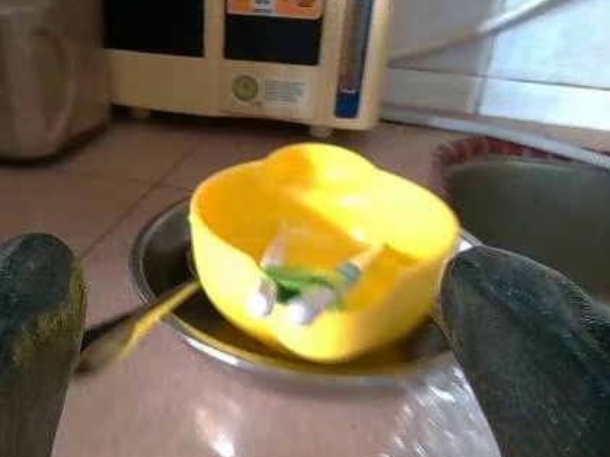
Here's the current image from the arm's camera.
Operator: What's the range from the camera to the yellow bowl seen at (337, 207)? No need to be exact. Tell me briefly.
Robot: It's about 30cm away.
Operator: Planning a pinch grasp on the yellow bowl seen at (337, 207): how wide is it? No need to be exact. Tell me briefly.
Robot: About 11cm across.
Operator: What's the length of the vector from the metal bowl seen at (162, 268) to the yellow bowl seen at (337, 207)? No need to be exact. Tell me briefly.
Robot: Somewhere around 9cm.
